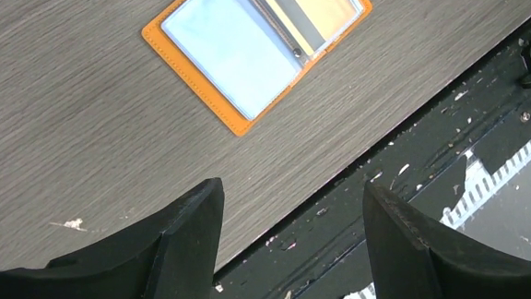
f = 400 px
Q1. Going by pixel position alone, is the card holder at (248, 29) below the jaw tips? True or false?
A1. False

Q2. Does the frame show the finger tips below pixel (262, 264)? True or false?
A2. False

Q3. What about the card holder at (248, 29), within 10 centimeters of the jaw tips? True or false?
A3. False

